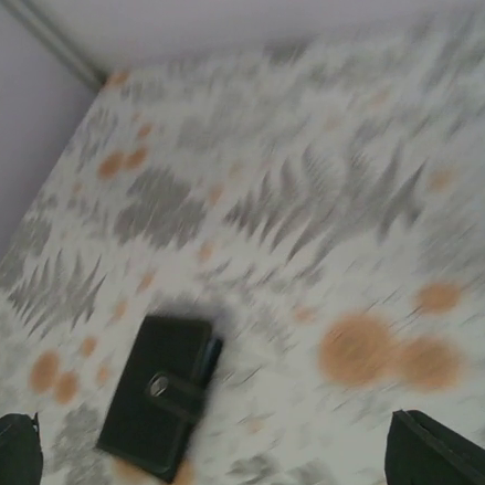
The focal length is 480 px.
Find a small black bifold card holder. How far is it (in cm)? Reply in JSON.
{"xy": [159, 400], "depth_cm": 31.6}
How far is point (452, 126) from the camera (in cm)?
31.2
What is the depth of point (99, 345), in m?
0.412
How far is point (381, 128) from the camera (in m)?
0.344
